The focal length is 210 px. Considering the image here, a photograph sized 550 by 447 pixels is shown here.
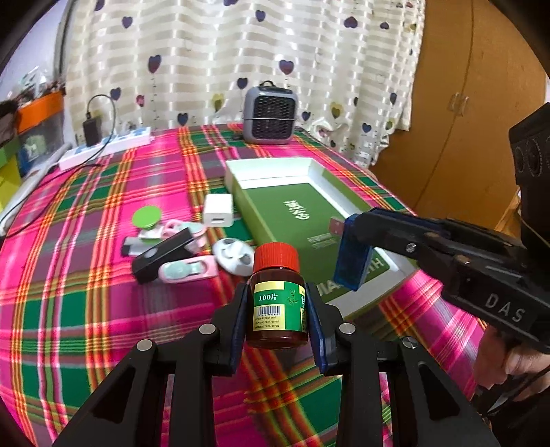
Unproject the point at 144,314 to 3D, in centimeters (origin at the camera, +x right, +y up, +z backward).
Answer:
(-10.8, -6.7, -14.4)

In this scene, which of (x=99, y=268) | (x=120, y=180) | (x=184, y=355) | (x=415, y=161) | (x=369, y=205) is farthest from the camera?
(x=415, y=161)

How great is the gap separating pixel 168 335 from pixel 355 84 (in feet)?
3.137

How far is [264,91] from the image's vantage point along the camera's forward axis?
1.174ft

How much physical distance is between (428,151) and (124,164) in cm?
111.2

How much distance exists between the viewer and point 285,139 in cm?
44.5

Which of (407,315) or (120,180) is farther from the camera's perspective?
(120,180)

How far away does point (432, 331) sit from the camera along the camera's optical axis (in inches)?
6.40

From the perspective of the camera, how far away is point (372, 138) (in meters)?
0.874

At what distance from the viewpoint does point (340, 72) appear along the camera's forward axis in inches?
25.30

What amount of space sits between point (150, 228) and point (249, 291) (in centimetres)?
14.2

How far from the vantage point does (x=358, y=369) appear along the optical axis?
0.055 metres

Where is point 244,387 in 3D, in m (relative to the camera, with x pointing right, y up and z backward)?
(-0.021, -0.108, -0.119)

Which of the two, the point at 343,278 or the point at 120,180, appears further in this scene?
the point at 120,180

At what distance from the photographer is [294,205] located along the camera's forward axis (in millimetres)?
280

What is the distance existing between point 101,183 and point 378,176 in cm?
117.7

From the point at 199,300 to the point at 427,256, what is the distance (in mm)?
166

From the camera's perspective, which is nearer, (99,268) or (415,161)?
(99,268)

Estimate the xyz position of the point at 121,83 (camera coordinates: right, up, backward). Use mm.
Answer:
(-484, 477, -408)

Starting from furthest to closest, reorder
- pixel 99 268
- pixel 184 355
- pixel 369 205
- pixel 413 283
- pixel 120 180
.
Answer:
pixel 120 180 → pixel 369 205 → pixel 413 283 → pixel 99 268 → pixel 184 355

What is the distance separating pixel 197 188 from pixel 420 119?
1.024 metres

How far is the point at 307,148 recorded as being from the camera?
475mm

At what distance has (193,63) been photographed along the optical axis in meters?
0.466
